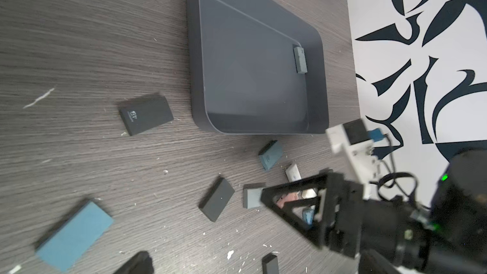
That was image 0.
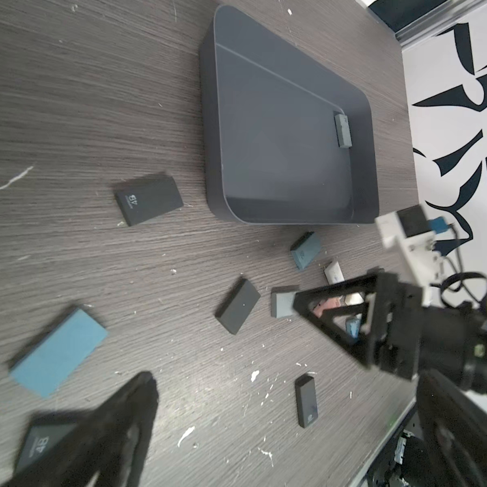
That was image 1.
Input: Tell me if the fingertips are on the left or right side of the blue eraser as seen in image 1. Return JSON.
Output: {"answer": "right"}
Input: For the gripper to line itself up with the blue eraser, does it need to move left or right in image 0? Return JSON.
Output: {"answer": "left"}
